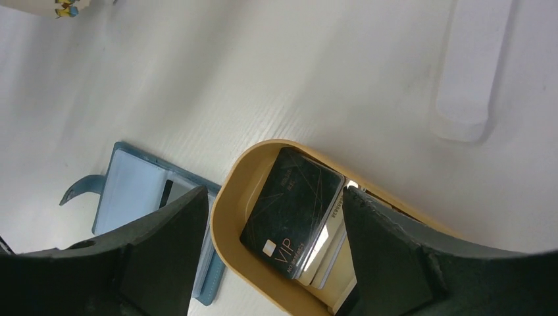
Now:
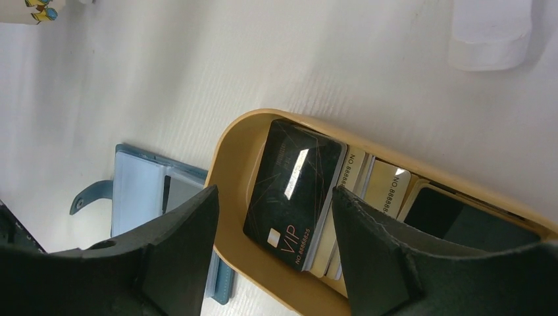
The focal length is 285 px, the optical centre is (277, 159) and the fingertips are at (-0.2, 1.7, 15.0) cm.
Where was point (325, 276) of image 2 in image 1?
[310, 285]
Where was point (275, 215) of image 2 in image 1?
[273, 228]
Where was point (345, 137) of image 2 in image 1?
[345, 171]
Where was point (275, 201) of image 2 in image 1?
[275, 217]
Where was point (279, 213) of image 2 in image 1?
[277, 227]
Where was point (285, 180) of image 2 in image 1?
[287, 199]
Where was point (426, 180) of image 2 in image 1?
[403, 213]
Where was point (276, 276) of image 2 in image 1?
[269, 281]
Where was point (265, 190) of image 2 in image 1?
[267, 206]
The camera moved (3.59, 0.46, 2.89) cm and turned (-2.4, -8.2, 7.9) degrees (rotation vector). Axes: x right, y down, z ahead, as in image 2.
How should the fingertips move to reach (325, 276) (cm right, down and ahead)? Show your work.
Same point in image 1: (310, 285)
Lens distortion: small
With the camera's turn undone = (310, 285) rotated by (2.4, 8.2, -7.9) degrees = (368, 266)
Disparity in x = 368 - 325 = 43 px
Pixels from centre = 368 - 277 = 91 px
Depth = (focal length * move right - pixels from centre * move ahead) / disparity = (285 * 3.59 - 91 * 2.89) / 43 = (1023.15 - 262.99) / 43 = 760.16 / 43 = 17.7 cm
Right of the camera = (x - centre x) * depth / focal length = (325 - 277) * 17.7 / 285 = 3.0 cm
Down from the camera = (y - centre y) * depth / focal length = (276 - 159) * 17.7 / 285 = 7.3 cm
Offset = (right, down, depth) - fingertips = (3.0, 7.3, 17.7) - (-0.2, 1.7, 15.0) = (3.2, 5.6, 2.7) cm
Between the fingers? no
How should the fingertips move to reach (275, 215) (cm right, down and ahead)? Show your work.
Same point in image 1: (273, 228)
Lens distortion: small
With the camera's turn undone = (273, 228) rotated by (2.4, 8.2, -7.9) degrees = (322, 213)
Disparity in x = 322 - 275 = 47 px
Pixels from centre = 322 - 277 = 45 px
Depth = (focal length * move right - pixels from centre * move ahead) / disparity = (285 * 3.59 - 45 * 2.89) / 47 = (1023.15 - 130.05) / 47 = 893.1 / 47 = 19.0 cm
Right of the camera = (x - centre x) * depth / focal length = (275 - 277) * 19.0 / 285 = -0.1 cm
Down from the camera = (y - centre y) * depth / focal length = (215 - 159) * 19.0 / 285 = 3.7 cm
Offset = (right, down, depth) - fingertips = (-0.1, 3.7, 19.0) - (-0.2, 1.7, 15.0) = (0.1, 2.0, 4.0) cm
Between the fingers? no
